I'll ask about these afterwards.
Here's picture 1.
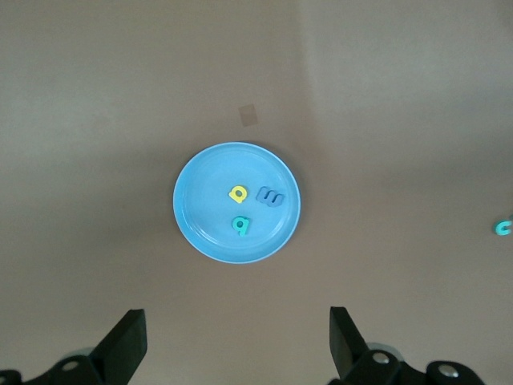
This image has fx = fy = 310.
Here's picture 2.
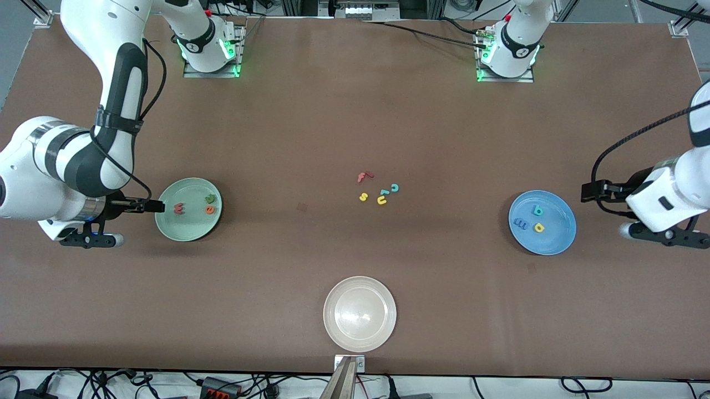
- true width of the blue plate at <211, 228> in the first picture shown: 19.9 cm.
